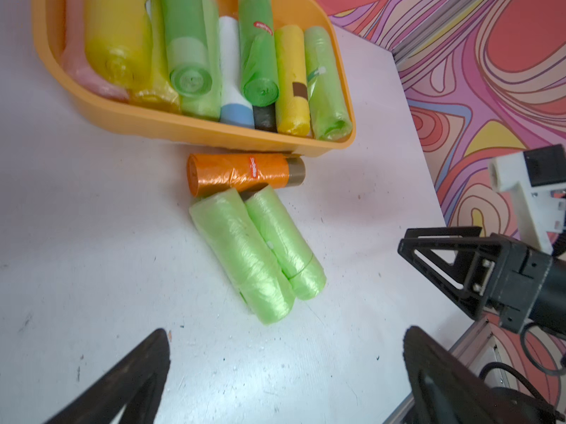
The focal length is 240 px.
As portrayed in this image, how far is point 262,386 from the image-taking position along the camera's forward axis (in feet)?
0.883

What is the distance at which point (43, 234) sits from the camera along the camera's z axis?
19.9 cm

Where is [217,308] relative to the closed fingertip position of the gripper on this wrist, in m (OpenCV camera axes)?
(-0.072, 0.050, 0.165)

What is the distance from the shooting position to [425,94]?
67.0cm

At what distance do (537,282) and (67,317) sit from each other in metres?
0.379

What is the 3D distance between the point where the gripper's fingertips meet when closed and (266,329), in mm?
208

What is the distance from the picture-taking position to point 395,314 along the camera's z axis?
0.421m

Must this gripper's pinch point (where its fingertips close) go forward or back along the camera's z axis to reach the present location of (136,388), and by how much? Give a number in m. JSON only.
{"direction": "back", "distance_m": 0.019}

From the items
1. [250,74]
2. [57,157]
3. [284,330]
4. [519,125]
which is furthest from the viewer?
[519,125]

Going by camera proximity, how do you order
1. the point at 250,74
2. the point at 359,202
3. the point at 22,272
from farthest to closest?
1. the point at 359,202
2. the point at 250,74
3. the point at 22,272

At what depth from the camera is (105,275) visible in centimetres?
21.5

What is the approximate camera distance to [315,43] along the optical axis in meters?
0.329

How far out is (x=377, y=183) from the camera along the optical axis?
481 millimetres

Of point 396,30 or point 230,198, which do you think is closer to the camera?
point 230,198

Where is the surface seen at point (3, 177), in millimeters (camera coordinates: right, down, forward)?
(-228, -26, 194)

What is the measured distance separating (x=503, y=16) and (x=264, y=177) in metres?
0.679

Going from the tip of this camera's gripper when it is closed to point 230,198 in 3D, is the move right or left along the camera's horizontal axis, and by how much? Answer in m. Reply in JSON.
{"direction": "left", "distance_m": 0.055}

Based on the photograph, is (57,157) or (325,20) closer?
(57,157)

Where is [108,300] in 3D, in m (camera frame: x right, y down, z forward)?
(-0.156, 0.073, 0.213)

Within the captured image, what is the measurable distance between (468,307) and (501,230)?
50.8 centimetres

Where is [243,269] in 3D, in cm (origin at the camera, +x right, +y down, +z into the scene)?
(-4.0, 5.4, 24.2)

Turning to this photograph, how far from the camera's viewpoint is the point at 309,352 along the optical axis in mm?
311

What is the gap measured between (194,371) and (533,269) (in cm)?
30.8

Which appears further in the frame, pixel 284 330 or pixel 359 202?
pixel 359 202

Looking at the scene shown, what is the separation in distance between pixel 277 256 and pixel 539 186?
0.249 metres

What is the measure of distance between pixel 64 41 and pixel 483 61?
2.572ft

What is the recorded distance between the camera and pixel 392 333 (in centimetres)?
40.6
